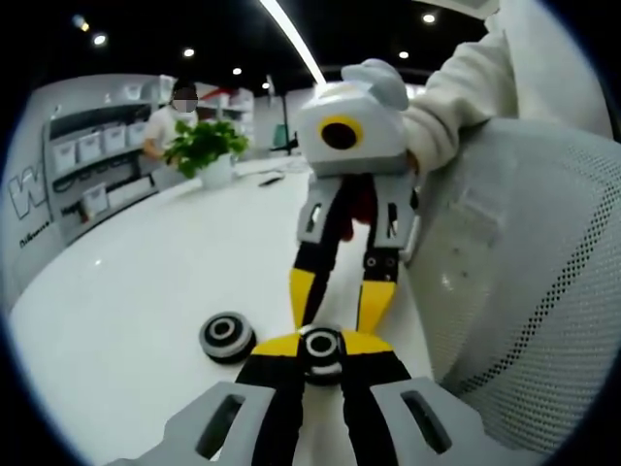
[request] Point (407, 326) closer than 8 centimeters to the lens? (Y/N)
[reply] N.
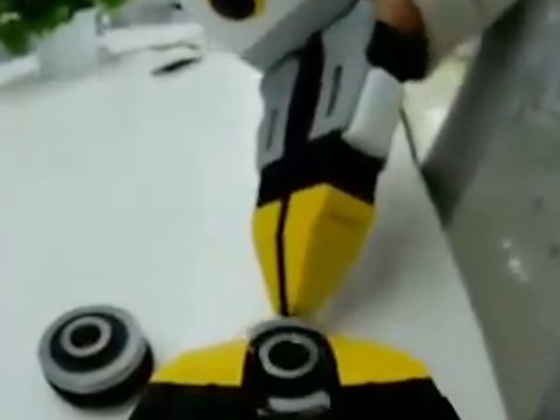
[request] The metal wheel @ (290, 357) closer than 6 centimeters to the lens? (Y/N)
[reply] N.
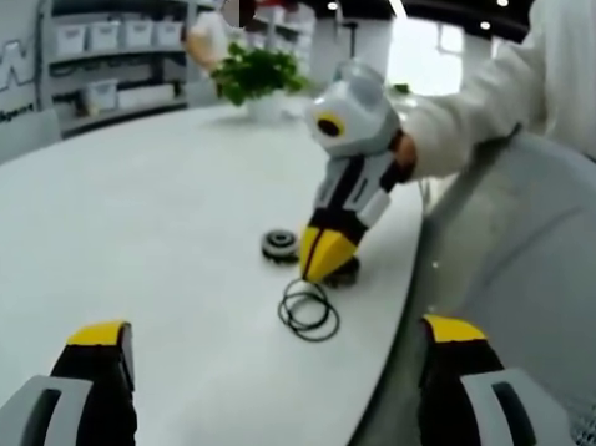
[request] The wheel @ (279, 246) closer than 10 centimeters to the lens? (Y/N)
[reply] N.
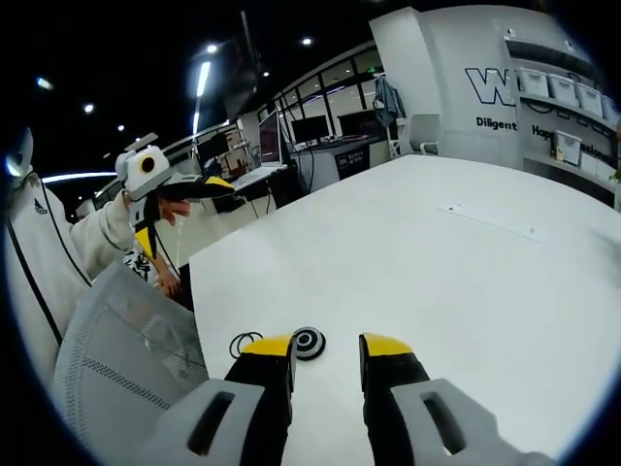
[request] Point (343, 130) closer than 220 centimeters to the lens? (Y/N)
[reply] N.
